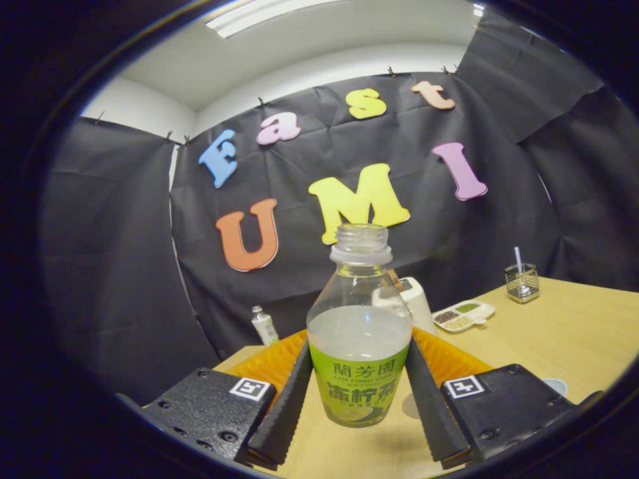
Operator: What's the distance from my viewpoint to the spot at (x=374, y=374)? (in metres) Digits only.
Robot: 0.086
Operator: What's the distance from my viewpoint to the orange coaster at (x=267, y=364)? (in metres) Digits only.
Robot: 0.092
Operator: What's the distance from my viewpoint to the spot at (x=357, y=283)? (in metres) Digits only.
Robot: 0.103
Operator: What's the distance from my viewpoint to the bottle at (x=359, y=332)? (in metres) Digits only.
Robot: 0.092
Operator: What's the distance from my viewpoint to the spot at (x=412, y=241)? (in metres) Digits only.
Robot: 0.689
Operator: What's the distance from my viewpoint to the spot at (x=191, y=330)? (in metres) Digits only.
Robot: 0.747
